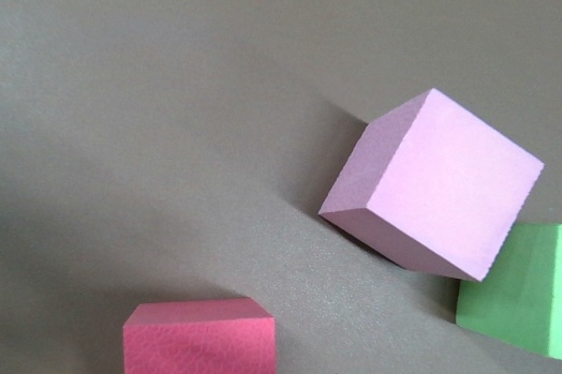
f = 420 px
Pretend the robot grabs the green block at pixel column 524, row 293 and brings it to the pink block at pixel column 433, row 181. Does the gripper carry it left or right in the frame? left
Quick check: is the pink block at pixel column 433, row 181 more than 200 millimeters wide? no
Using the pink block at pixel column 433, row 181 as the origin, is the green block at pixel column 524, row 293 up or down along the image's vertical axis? down
